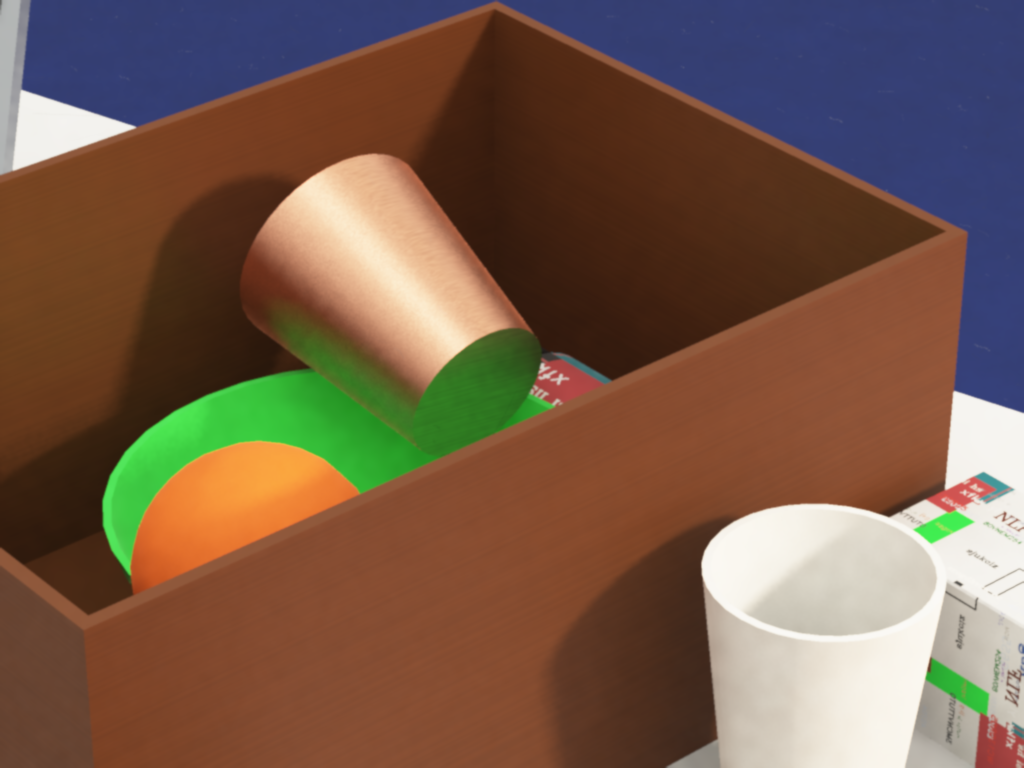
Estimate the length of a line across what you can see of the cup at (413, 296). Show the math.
Real size ≈ 7.5 cm
Edges: (316, 370), (473, 252)
Size in pixels = √((473 - 316)² + (370 - 252)²) = 196 px
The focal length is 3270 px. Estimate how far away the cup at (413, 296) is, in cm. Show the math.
Distance from the camera = focal length × real size / size in pixels = 3270 × 7.5 / 196 = 125.1 cm
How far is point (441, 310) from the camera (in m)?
1.205
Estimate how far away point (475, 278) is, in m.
1.221
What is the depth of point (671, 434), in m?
1.103
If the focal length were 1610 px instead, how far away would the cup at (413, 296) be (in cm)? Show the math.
Distance from the camera = focal length × real size / size in pixels = 1610 × 7.5 / 196 = 61.6 cm
